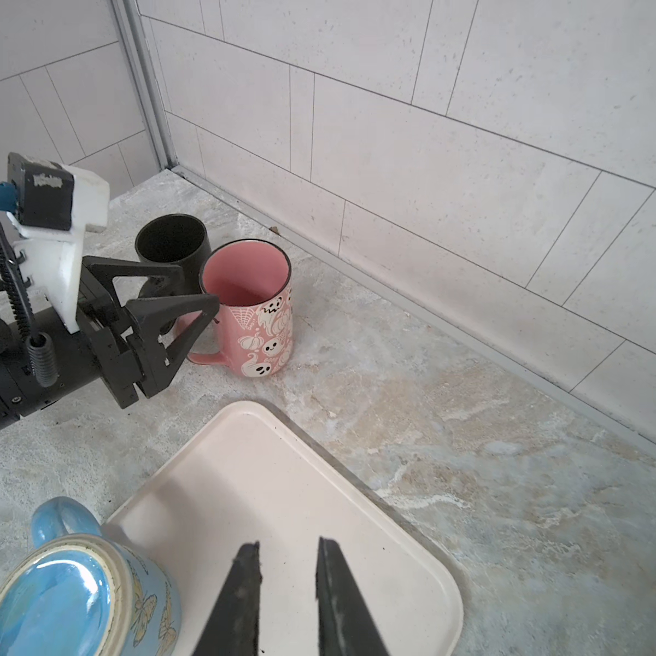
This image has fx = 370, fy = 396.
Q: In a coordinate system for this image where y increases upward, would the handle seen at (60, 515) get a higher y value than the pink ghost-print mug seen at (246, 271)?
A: no
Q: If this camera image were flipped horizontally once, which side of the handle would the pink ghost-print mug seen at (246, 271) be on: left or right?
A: left
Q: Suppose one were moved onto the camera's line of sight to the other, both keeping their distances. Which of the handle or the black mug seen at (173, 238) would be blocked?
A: the black mug
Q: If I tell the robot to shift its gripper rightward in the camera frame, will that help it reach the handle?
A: no
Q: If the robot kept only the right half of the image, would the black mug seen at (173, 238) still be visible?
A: no
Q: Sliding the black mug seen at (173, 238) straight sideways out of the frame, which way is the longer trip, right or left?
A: right
